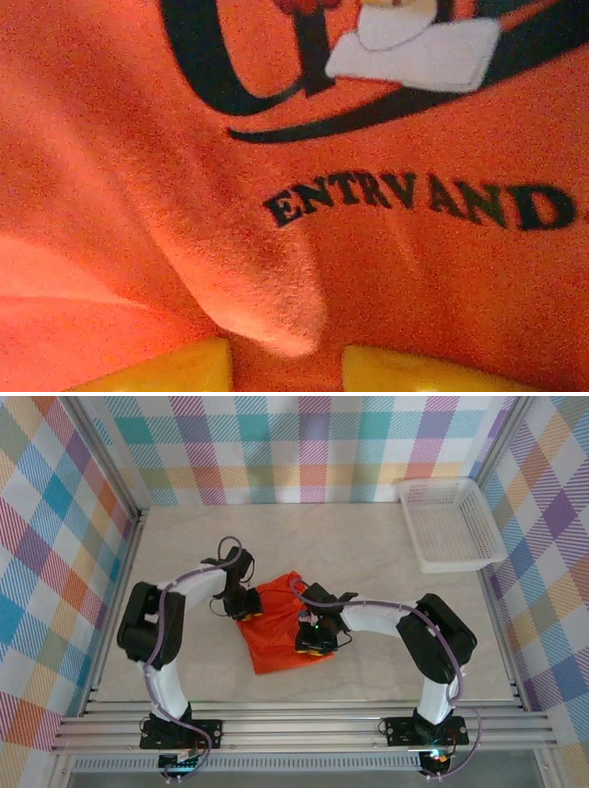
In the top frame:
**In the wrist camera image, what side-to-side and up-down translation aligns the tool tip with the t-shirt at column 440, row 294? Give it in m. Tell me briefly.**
Move the gripper 0.023 metres to the right and 0.027 metres up.

